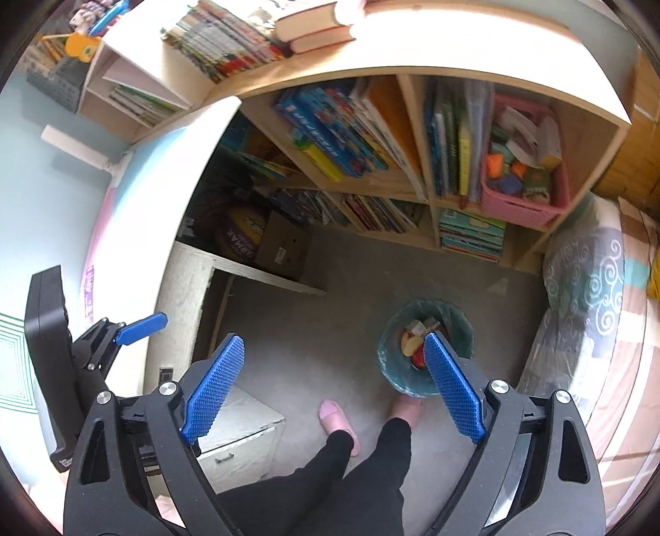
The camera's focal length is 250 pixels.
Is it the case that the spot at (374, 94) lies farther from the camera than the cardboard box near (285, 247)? no
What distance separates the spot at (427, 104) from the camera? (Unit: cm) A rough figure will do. 30 centimetres
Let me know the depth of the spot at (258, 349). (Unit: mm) 1061 millimetres
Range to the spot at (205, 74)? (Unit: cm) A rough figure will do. 36 centimetres
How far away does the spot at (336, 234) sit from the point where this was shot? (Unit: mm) 1042 millimetres
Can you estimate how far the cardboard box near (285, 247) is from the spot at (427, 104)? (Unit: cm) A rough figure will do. 72 centimetres
